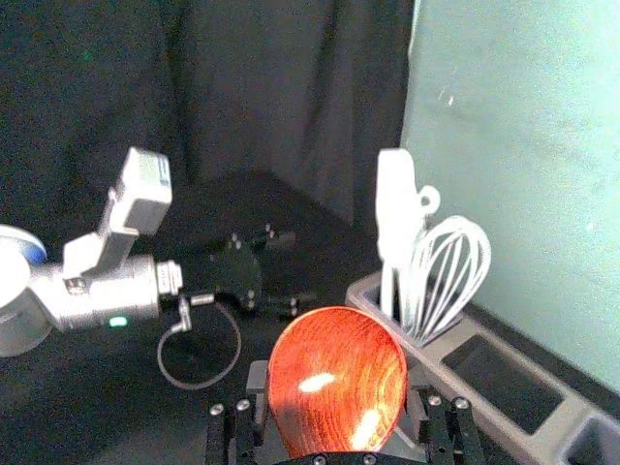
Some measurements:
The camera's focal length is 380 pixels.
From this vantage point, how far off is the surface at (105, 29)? 580 mm
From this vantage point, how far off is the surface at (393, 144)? 915 mm
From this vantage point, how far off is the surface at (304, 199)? 781 mm
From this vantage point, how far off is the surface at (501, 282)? 849 mm
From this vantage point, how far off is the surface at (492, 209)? 811 mm
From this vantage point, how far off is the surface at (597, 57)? 596 mm
